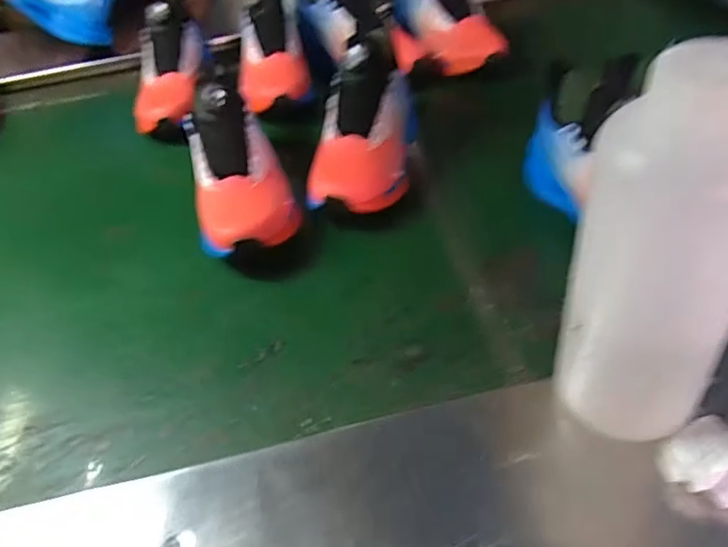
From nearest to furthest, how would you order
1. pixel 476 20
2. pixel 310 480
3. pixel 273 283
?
pixel 310 480, pixel 273 283, pixel 476 20

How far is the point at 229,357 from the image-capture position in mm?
548

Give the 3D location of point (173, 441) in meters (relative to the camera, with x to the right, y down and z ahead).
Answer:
(-0.155, 0.137, 0.496)

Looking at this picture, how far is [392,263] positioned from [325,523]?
0.938 ft

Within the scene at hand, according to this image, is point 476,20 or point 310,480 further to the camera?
point 476,20

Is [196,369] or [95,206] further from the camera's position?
[95,206]

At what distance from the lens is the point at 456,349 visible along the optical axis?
20.72 inches

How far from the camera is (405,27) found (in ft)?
2.97

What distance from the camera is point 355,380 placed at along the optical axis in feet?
1.69

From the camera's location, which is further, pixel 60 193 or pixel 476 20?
pixel 476 20

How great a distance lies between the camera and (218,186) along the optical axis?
0.62 metres

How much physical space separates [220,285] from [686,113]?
0.45 m

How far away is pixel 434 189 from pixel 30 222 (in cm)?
48.7

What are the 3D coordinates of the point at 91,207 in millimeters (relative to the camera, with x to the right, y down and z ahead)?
(-337, -82, 752)

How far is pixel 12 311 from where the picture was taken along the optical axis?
62.0 centimetres

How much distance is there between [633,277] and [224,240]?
389mm

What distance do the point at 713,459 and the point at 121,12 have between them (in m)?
1.03

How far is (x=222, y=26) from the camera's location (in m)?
1.16

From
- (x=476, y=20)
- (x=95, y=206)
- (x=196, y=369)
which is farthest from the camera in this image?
(x=476, y=20)

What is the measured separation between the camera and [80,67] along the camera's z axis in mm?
1027

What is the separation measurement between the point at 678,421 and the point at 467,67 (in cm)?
59.9

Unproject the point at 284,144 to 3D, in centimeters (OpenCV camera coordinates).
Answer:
(-10.6, -17.2, 81.0)

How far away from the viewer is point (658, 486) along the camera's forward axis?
0.38 m
